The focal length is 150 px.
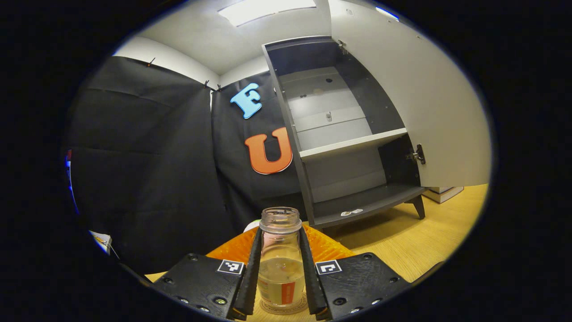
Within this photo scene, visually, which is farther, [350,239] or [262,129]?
[262,129]

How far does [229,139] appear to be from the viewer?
3.038 feet

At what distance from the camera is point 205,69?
55.01 inches

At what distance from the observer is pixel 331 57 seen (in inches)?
21.30

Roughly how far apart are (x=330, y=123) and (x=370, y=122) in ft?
0.625

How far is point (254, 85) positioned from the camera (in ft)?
3.233

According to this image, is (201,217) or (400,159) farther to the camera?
(201,217)

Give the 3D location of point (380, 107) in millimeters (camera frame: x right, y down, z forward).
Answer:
(351, -227, 404)

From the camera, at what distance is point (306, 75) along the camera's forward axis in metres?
0.662

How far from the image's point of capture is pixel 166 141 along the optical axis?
63.1cm

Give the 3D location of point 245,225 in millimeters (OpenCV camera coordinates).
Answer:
(-255, 468, 821)

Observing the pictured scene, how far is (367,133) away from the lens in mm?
570

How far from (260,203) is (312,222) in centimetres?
54.4

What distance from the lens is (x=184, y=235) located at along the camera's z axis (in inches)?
21.66

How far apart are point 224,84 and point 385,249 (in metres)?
2.309

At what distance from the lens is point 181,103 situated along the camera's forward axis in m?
0.733

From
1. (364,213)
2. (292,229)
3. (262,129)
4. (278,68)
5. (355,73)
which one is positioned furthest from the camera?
(262,129)

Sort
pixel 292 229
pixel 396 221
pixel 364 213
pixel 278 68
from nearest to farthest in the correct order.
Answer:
1. pixel 292 229
2. pixel 364 213
3. pixel 396 221
4. pixel 278 68

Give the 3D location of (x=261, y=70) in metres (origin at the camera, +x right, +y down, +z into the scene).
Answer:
(-0.290, -1.284, 1.433)

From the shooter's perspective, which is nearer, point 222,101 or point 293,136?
point 293,136

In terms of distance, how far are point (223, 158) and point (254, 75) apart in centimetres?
86.2

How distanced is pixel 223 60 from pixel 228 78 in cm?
37.0

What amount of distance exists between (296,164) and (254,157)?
22.03 inches
